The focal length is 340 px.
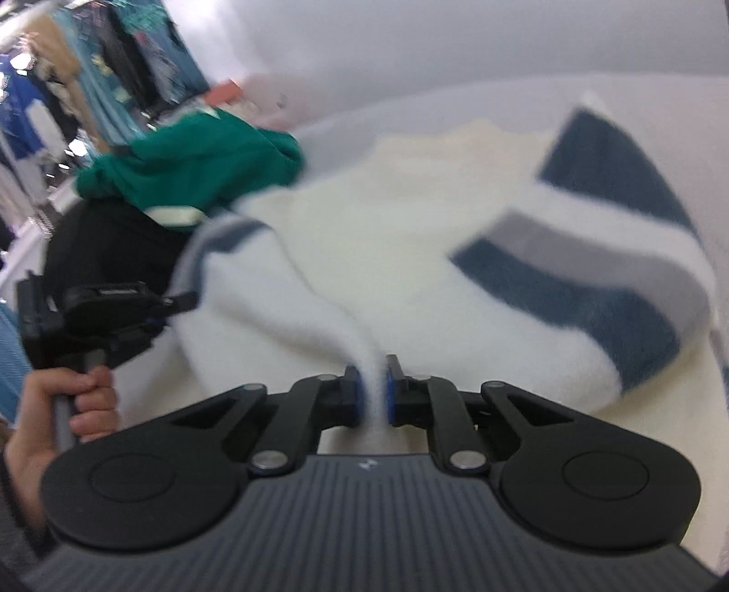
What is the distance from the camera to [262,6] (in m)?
1.26

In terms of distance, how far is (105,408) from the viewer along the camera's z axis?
0.21 metres

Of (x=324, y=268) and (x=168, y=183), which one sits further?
(x=168, y=183)

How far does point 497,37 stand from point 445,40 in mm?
233

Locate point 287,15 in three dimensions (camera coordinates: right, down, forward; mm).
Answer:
(-438, -1374, 1281)

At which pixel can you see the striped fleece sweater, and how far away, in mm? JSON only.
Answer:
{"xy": [374, 237], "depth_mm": 282}

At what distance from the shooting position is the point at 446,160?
1.095 feet

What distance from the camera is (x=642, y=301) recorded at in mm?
120

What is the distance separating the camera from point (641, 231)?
139 millimetres

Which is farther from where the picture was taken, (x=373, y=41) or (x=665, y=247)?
(x=373, y=41)

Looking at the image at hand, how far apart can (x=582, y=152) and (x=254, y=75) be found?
2.01 metres

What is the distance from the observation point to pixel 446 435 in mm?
67

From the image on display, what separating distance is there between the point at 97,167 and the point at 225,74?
1781 millimetres

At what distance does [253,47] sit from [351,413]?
205.3cm

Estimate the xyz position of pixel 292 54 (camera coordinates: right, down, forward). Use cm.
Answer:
(-42.7, -122.1, 146.2)

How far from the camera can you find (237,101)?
168.7 centimetres

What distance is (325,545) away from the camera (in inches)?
1.49

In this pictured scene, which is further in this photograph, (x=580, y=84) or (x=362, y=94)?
(x=362, y=94)
